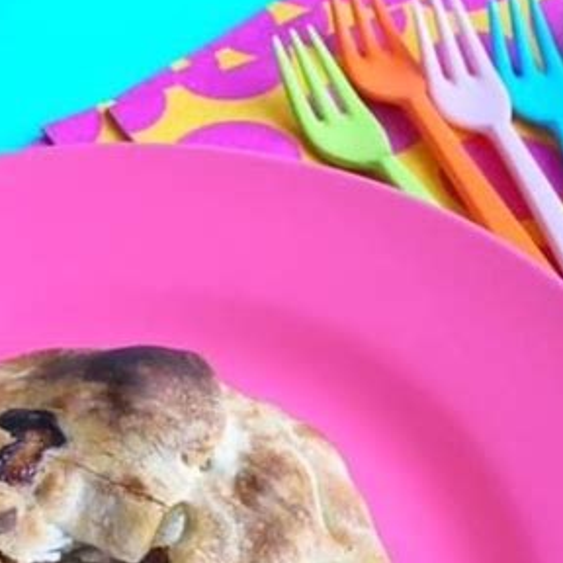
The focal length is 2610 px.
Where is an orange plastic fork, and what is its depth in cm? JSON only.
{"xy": [411, 96], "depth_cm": 61.6}
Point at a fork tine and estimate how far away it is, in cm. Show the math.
Location: (294, 88)
Endpoints: (274, 36), (309, 129)
Size in the image = √((309 − 274)² + (129 − 36)²) = 99 px
Real size ≈ 2.4 cm
Distance from the camera = focal length × real size / size in the image = 2610 × 2.4 / 99 = 63.3 cm
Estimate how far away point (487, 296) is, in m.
0.548
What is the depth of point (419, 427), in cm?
54.0
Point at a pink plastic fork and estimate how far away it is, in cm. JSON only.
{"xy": [491, 118], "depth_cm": 61.0}
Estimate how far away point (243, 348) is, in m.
0.557
